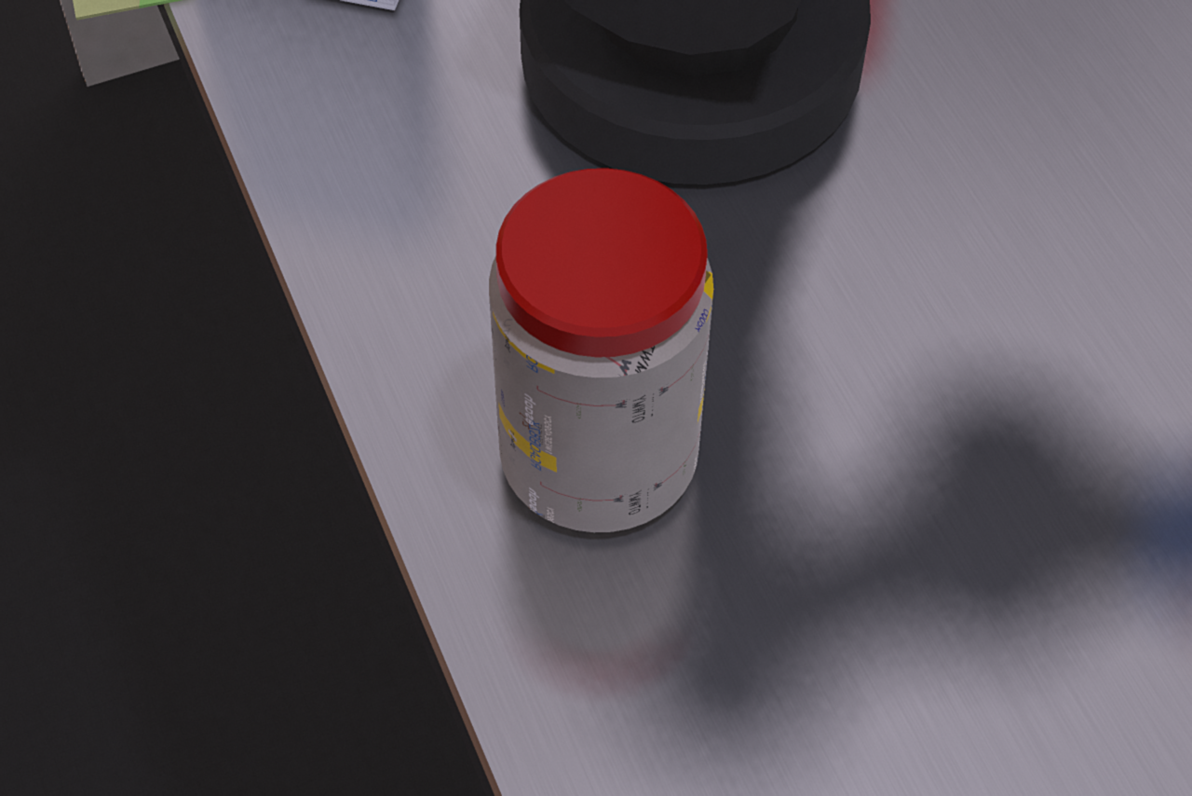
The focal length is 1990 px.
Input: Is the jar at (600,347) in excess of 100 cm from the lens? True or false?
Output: False.
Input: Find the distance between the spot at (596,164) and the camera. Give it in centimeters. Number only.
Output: 80.2
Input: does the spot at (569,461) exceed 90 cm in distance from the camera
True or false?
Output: False.
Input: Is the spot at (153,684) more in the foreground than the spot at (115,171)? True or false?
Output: True.
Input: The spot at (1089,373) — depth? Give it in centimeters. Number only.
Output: 74.8
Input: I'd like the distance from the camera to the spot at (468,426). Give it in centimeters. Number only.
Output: 73.3
